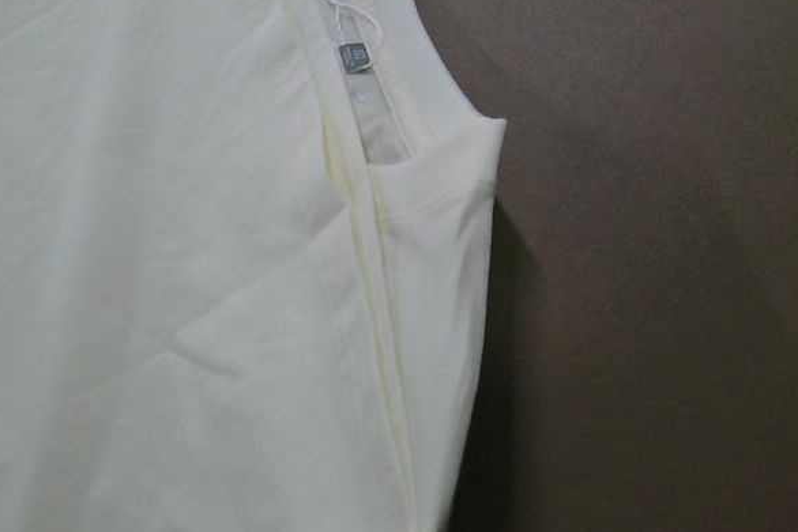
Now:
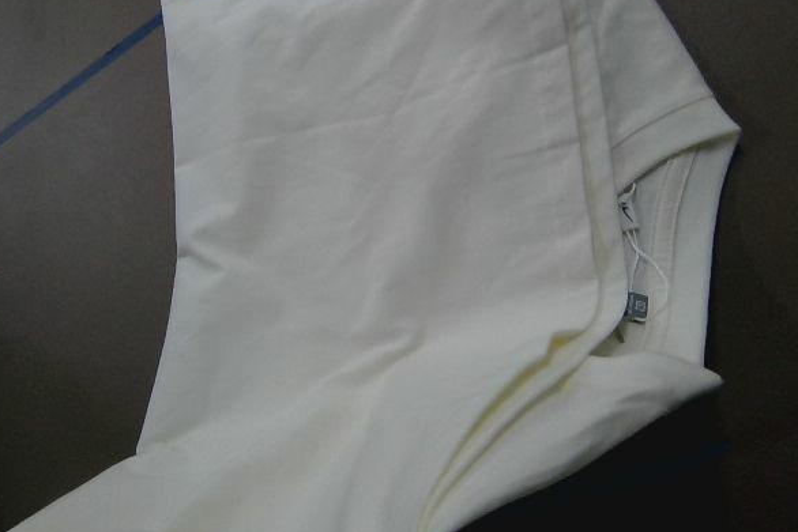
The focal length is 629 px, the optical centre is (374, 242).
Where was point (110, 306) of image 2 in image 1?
out of view
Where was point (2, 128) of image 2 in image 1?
out of view
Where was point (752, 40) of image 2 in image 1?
out of view
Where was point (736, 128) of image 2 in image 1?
out of view
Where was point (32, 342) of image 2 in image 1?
out of view
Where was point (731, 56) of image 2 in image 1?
out of view
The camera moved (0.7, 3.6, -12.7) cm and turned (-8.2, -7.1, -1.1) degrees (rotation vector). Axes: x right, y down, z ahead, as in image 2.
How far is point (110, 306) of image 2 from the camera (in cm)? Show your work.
In image 1: out of view, so can't triangulate
Estimated depth ≈ 48.6 cm
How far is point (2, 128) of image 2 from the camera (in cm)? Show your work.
In image 1: out of view, so can't triangulate
Estimated depth ≈ 56.7 cm
